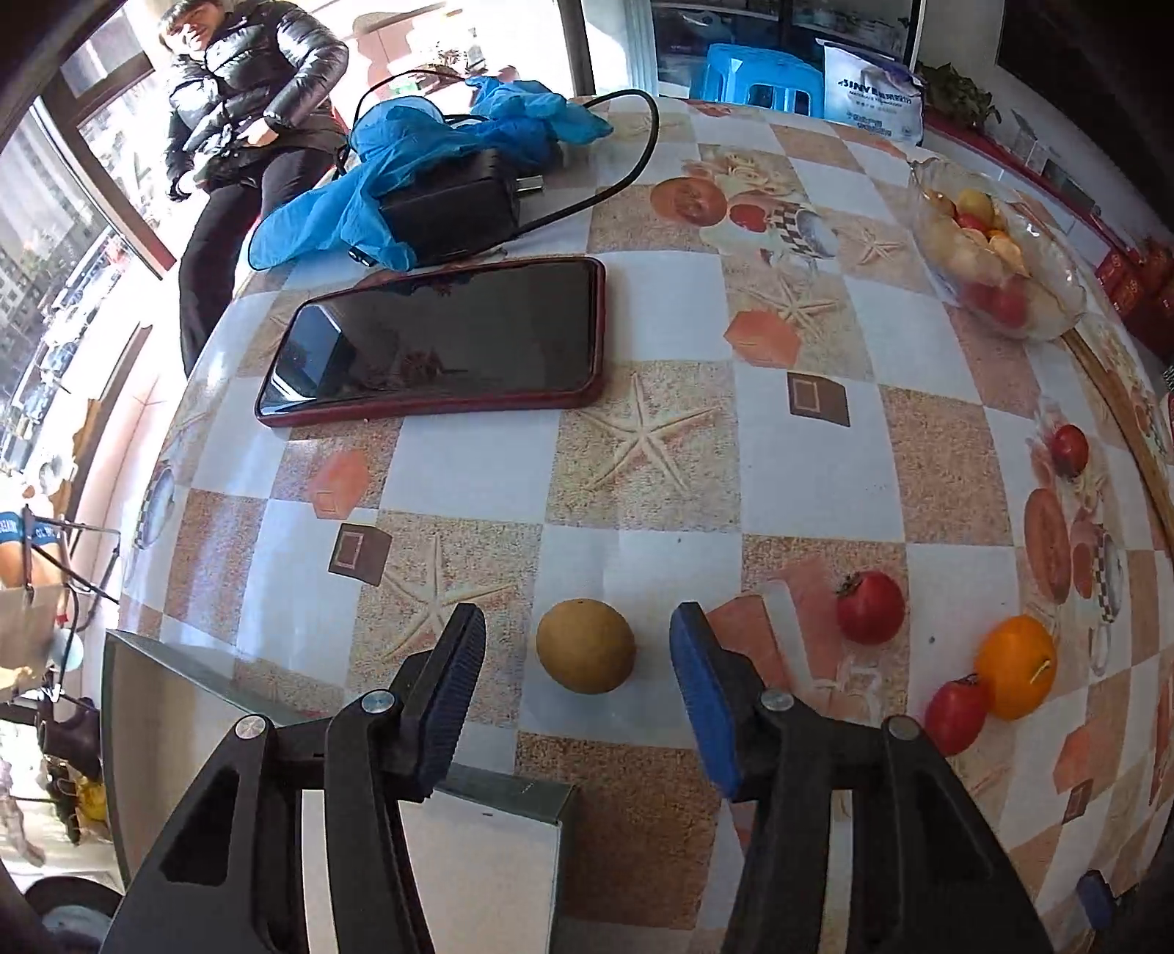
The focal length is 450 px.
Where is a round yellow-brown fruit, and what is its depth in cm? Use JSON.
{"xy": [585, 641], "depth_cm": 10.8}
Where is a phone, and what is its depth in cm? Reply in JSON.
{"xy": [503, 336], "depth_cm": 16.3}
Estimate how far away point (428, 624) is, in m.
0.135
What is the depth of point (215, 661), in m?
0.137
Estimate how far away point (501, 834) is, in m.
0.106
